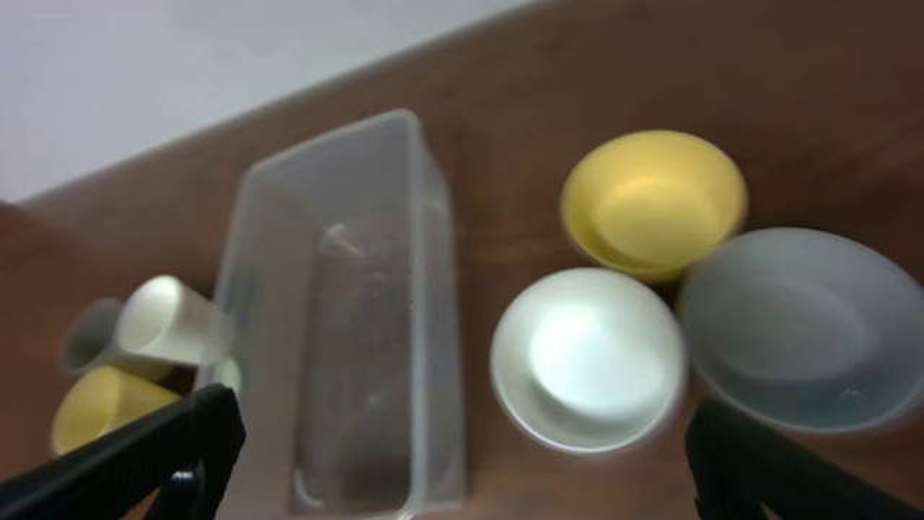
[request] Is the gripper to the left of the container near <800, 308> in the image? Yes or no?
[reply] yes
[request] Could you estimate how far the container near <800, 308> is from the camera? A rough figure will do. Tell me briefly.
[reply] About 30 centimeters.
[request] Left or right of the claw is the bowl near <588, 361>? Tell me briefly.
[reply] That's right.
